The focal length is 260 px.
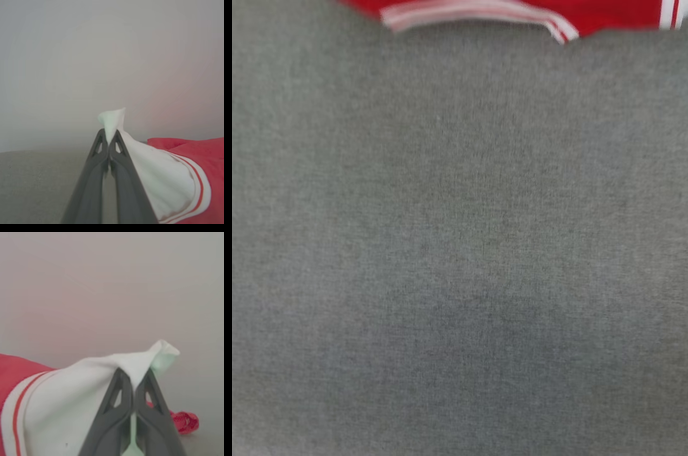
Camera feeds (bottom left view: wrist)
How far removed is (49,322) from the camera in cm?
37.5

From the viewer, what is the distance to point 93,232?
0.28 metres

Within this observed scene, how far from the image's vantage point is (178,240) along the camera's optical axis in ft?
0.86

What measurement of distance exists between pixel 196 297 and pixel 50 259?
7.00 inches

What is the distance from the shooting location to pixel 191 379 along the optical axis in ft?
1.19

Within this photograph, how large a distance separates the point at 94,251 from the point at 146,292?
7.5 centimetres

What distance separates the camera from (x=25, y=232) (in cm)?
30.5

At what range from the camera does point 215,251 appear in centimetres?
25.7

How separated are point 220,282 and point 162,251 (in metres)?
0.07

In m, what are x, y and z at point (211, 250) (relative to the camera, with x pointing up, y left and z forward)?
(0.094, -0.101, 0.258)

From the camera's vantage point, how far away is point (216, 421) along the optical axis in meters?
0.40

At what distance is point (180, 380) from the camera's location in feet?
1.21

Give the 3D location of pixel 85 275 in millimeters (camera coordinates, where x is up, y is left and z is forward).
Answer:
(82, 31, 315)

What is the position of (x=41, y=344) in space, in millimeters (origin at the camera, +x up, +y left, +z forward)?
(1, 102, 401)

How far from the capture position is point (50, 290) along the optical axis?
342mm
